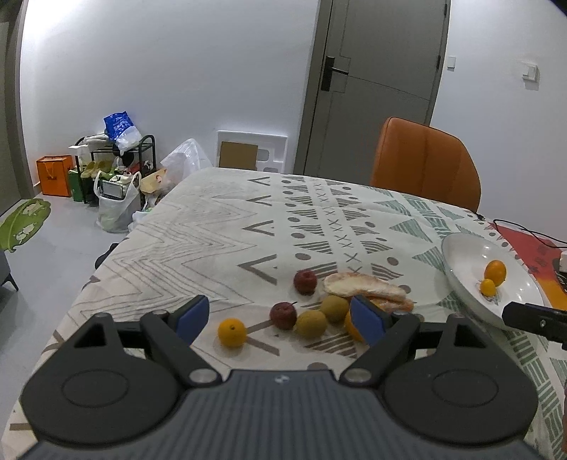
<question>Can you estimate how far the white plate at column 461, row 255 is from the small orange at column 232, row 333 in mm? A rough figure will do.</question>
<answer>Around 352 millimetres.</answer>
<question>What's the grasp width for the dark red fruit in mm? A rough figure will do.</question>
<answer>My estimate is 25 millimetres.</answer>
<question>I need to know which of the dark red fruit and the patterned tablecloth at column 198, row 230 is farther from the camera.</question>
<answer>The patterned tablecloth, I'd say.</answer>
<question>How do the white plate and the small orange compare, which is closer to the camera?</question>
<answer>The nearer one is the small orange.</answer>
